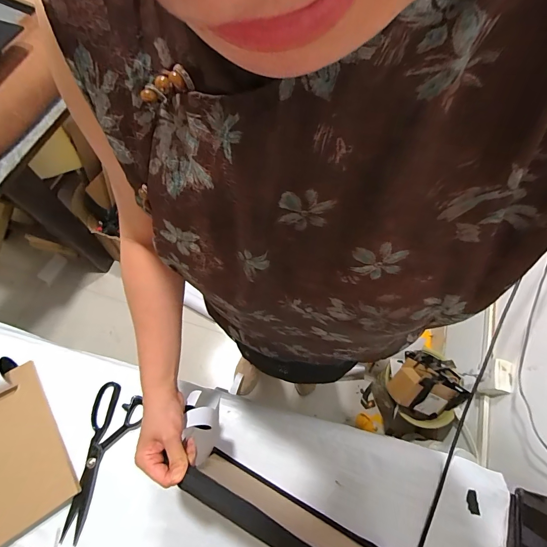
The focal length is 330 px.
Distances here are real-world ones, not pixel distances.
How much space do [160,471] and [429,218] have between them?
41.6cm

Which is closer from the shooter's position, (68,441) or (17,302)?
(68,441)

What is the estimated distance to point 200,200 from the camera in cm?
22.9

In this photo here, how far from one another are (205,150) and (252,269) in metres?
0.088

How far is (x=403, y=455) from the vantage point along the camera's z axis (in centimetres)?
61.8

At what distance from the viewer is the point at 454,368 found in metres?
1.128

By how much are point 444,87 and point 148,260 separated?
1.269ft

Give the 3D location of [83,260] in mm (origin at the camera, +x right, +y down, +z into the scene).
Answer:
(-868, -60, 1518)

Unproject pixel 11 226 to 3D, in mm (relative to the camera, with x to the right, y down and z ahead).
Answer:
(-1124, -204, 1427)

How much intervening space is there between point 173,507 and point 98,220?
3.713 ft

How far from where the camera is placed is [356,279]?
22.5 cm

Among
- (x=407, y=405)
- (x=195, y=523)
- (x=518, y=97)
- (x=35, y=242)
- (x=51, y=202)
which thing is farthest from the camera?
(x=35, y=242)

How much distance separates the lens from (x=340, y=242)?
0.213m

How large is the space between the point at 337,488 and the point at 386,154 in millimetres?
610

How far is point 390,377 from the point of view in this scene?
1.100 m

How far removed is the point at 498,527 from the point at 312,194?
2.368 feet

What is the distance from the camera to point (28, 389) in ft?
2.108

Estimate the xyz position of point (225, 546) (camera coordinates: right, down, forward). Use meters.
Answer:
(-0.081, 0.466, 0.558)

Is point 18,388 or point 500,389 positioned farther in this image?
point 500,389

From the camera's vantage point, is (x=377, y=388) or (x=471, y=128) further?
(x=377, y=388)

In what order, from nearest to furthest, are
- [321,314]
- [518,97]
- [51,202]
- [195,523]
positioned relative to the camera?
[518,97], [321,314], [195,523], [51,202]

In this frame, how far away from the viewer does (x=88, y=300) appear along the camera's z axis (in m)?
1.443

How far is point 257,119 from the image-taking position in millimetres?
165
